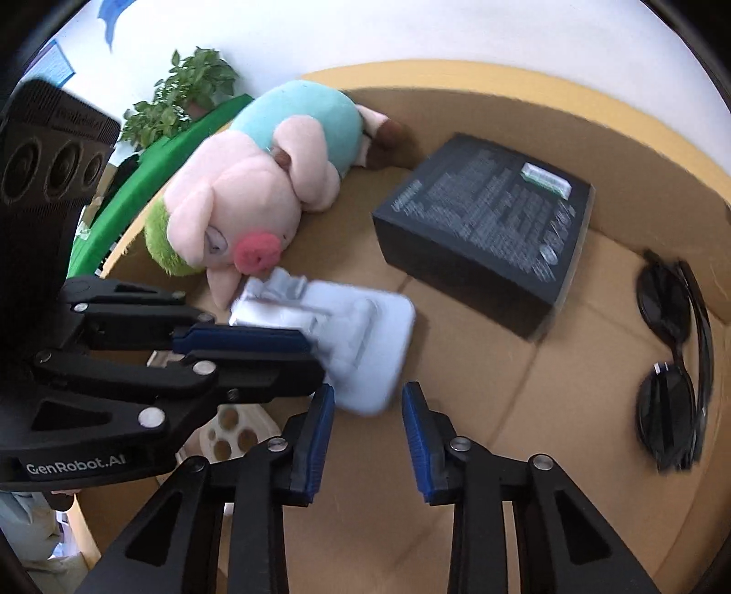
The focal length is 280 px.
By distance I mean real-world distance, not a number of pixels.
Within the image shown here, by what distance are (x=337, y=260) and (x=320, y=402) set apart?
107mm

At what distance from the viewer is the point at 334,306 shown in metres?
0.143

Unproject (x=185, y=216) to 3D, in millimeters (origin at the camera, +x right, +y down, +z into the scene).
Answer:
(-96, -54, 120)

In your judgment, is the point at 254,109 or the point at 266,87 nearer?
the point at 254,109

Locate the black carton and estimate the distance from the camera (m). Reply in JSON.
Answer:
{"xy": [494, 229], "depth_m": 0.113}

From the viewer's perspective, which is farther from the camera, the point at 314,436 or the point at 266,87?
the point at 266,87

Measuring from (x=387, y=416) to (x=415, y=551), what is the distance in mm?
72

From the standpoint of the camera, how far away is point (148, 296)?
107 mm

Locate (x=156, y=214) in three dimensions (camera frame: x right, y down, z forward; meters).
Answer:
(-0.132, -0.066, 0.132)

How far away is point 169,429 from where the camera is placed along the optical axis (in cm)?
6.2

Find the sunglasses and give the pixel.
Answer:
(676, 357)

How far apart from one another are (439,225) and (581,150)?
0.112 metres

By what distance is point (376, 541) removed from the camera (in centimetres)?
10.4

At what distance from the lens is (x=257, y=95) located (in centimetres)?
77.3

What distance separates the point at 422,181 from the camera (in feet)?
0.444

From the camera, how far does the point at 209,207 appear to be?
0.122m

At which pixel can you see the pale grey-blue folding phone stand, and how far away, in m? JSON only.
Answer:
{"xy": [347, 338], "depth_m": 0.132}

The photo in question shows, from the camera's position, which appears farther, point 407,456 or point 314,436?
point 407,456

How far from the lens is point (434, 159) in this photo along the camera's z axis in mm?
142

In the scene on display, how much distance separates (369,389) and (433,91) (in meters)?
0.189

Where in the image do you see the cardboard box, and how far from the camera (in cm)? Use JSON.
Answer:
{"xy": [526, 411], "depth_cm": 11.3}

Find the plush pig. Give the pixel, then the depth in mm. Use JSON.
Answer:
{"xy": [256, 192], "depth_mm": 133}
